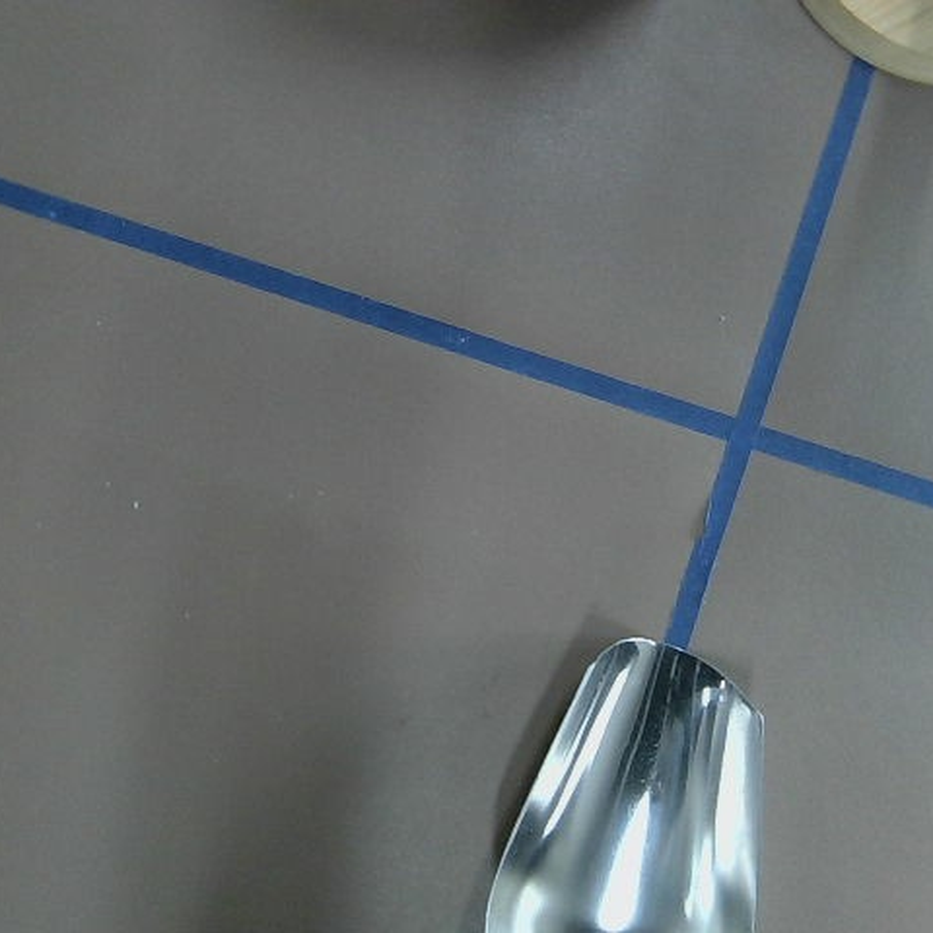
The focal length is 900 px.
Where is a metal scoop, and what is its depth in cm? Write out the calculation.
Location: (634, 840)
Edge pixels: (535, 784), (758, 794)
Span in the image = √((758 − 535)² + (794 − 784)²) = 223 px
Actual span ≈ 8.6 cm
Distance from the camera = focal length × actual span / span in the image = 900 × 8.6 / 223 = 34.7 cm
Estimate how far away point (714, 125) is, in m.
0.362
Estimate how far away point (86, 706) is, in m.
0.352
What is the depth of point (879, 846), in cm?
35.8
